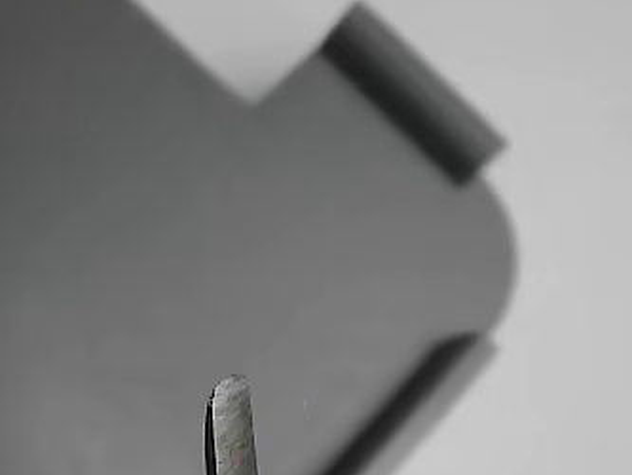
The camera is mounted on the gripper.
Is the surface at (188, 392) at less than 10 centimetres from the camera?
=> no
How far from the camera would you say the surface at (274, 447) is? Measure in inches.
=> 12.4 inches
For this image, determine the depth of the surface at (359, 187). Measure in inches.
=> 13.5 inches
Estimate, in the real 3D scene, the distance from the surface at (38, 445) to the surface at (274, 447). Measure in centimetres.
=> 5.8 centimetres
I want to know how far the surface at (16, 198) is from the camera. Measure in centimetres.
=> 31.2 centimetres
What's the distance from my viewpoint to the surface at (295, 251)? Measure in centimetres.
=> 33.1 centimetres
